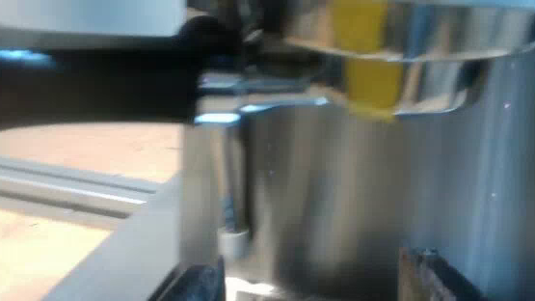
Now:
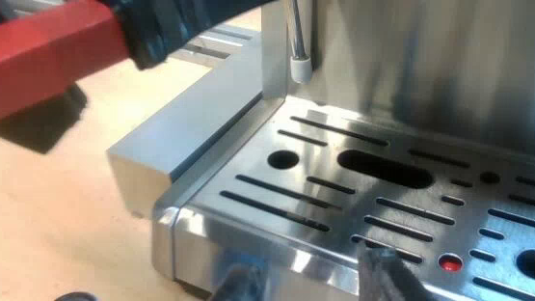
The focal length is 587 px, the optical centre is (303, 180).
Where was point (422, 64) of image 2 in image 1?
[389, 236]
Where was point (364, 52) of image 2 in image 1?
[315, 222]
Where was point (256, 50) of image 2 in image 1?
[166, 210]
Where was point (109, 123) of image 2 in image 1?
out of view
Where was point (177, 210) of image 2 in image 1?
out of view
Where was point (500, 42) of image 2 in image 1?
[487, 213]
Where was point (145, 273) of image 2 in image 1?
out of view
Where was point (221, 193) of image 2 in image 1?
out of view
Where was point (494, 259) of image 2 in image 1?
out of view
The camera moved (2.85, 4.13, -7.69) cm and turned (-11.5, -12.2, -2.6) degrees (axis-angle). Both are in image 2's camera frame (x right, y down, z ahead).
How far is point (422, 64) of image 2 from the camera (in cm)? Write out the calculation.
Same point in image 1: (389, 236)
Lens distortion: small
Corrected for the turn = (389, 236) rotated by (11.5, 12.2, 2.6) degrees = (523, 124)
Shift in x = 523 - 422 = 101 px
Pixels from centre = 523 - 303 = 220 px
Depth = (focal length × move right - pixels from centre × move ahead) / shift = (587 × 2.85 - 220 × (-7.69)) / 101 = (1672.95 - (-1691.8)) / 101 = 3364.75 / 101 = 33.3 cm
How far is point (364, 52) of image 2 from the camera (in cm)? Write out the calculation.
Same point in image 1: (315, 222)
Lens distortion: small
Corrected for the turn = (315, 222) rotated by (11.5, 12.2, 2.6) degrees = (444, 106)
Shift in x = 444 - 364 = 80 px
Pixels from centre = 444 - 303 = 141 px
Depth = (focal length × move right - pixels from centre × move ahead) / shift = (587 × 2.85 - 141 × (-7.69)) / 80 = (1672.95 - (-1084.29)) / 80 = 2757.24 / 80 = 34.5 cm
